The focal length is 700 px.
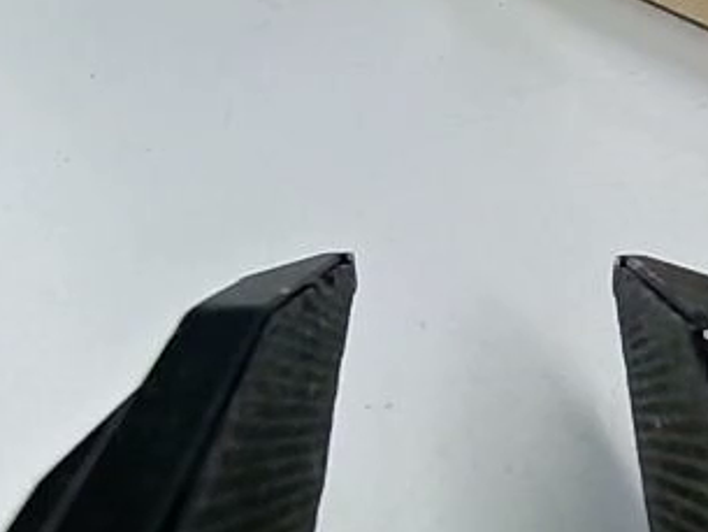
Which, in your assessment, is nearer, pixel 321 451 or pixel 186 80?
pixel 321 451

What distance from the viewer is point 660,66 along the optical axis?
0.139 meters

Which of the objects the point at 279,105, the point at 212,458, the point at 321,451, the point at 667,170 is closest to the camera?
the point at 212,458

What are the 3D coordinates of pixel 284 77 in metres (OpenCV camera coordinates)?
(-0.016, -0.045, 0.172)

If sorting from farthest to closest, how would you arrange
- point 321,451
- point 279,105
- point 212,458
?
point 279,105 > point 321,451 > point 212,458

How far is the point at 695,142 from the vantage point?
126mm

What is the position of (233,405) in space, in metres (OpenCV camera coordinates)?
(-0.010, 0.012, 0.066)

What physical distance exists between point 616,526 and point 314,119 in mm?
106

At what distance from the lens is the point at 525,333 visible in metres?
0.116

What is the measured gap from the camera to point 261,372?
7.0 centimetres

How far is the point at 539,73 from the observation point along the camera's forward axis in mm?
149

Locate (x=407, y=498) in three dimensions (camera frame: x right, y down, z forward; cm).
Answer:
(0.8, 3.5, 10.8)

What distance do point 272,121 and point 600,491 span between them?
10.7 cm

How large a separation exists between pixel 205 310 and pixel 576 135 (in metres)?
0.090

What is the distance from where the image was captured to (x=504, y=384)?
0.113 metres

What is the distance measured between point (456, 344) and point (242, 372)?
0.058 m

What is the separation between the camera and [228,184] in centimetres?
15.7

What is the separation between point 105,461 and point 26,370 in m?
0.089

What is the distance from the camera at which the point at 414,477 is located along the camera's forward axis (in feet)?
0.360

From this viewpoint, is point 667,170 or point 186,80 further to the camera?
point 186,80

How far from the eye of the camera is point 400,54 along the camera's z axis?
0.541ft

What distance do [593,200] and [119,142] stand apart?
0.109 metres

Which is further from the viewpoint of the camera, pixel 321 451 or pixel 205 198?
pixel 205 198
